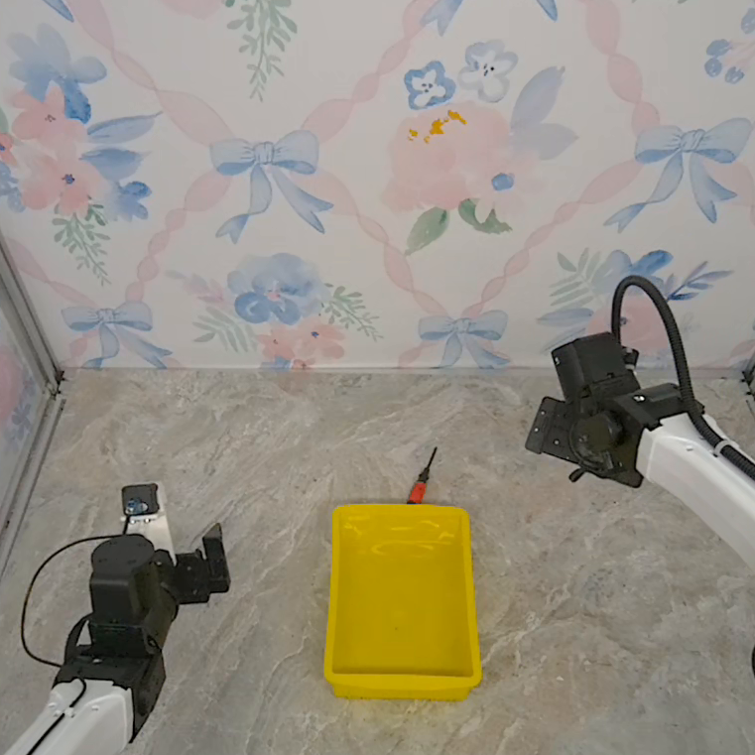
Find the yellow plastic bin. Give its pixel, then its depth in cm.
(402, 615), 95.5 cm
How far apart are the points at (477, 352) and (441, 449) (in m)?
0.21
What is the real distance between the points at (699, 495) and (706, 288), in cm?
64.6
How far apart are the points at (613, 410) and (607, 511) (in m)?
0.42
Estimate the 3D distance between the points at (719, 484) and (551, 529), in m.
0.47
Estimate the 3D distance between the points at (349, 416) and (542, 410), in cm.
37.9
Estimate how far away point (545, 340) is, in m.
1.22
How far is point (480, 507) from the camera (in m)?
1.06
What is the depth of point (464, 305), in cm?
116.5
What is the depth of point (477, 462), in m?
1.11
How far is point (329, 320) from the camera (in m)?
1.19
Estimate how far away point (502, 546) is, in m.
1.02
